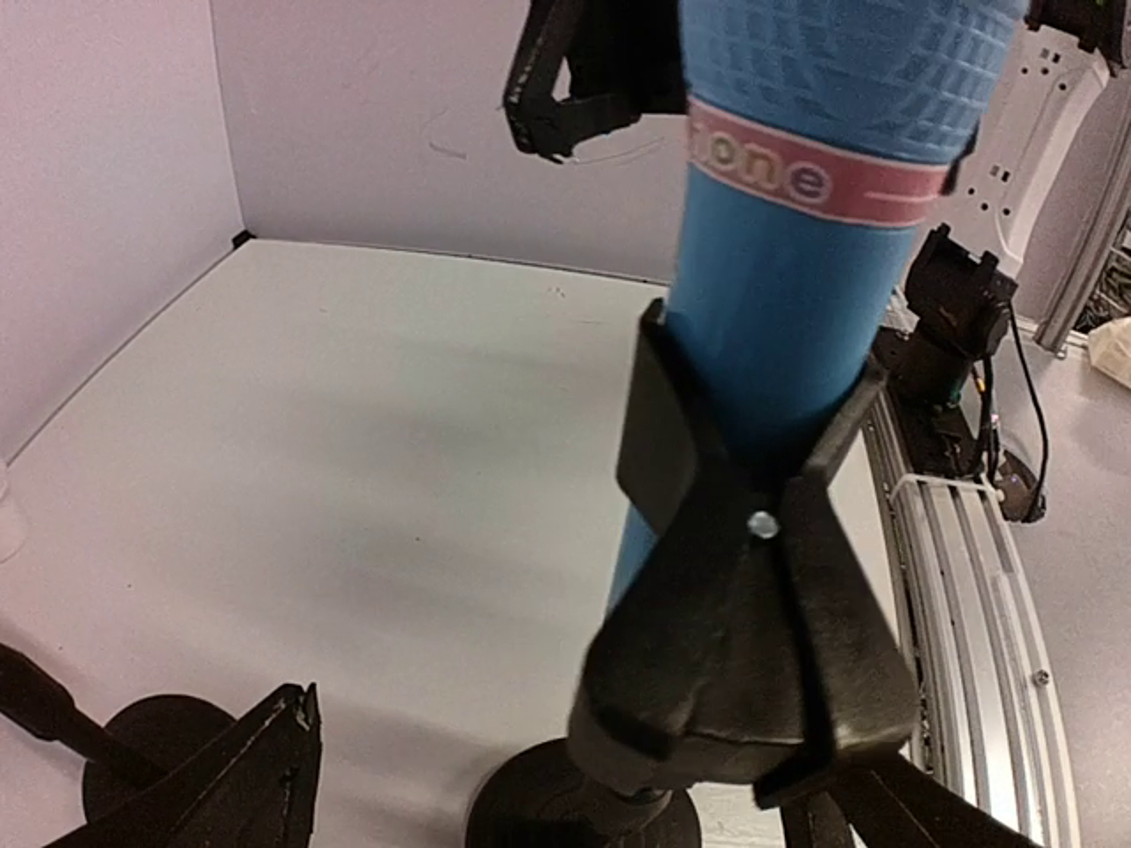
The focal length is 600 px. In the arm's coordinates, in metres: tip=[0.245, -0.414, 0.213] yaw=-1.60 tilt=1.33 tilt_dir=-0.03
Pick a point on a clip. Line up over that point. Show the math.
Clip: at (743, 599)
Going straight down, the gripper lands: below the picture
Error right in the picture ≈ 0.020 m
Error up in the picture ≈ -0.002 m
Picture right, in the arm's axes = (cos(yaw), sin(yaw)) = (cos(-1.60), sin(-1.60)) = (-0.029, -1.000)
Picture up, in the arm's axes = (-sin(yaw), cos(yaw)) = (1.000, -0.029)
Move = error right × picture right + error up × picture up = 0.020 × (-0.029, -1.000) + (-0.002) × (1.000, -0.029) = (-0.003, -0.020) m
Target = tip + move = (0.245, -0.414) + (-0.003, -0.020) = (0.242, -0.434) m
Length of the move = √((-0.003)² + (-0.020)²) = 0.02022 m
Lined up before moving (within 0.02 m)? 0.02022 ≥ 0.02, so no
